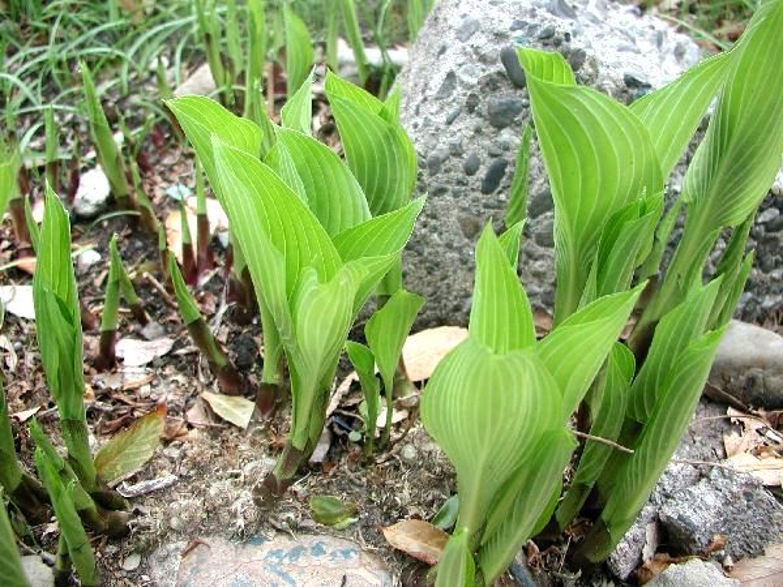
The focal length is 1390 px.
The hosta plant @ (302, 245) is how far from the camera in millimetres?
576 mm
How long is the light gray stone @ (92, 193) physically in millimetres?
35 mm
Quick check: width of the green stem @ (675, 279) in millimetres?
14 mm
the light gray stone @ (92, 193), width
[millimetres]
21 mm
